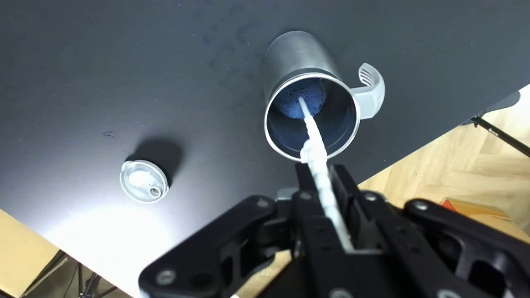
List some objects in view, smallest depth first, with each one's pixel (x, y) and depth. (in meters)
clear plastic lid: [143, 181], 0.562 m
black tripod: [515, 143], 0.987 m

